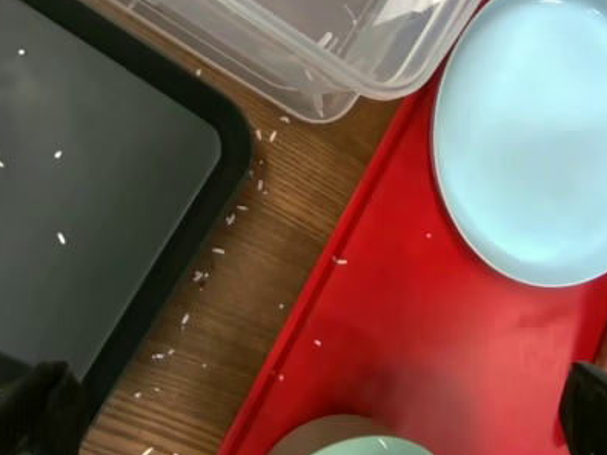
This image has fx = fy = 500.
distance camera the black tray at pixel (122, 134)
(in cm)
24 centimeters
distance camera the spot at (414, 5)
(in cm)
20 centimeters
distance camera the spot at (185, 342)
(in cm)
27 centimeters
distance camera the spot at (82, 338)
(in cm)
25 centimeters
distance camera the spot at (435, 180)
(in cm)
29 centimeters
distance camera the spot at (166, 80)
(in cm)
24 centimeters
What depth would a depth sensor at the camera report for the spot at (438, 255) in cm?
30 centimeters
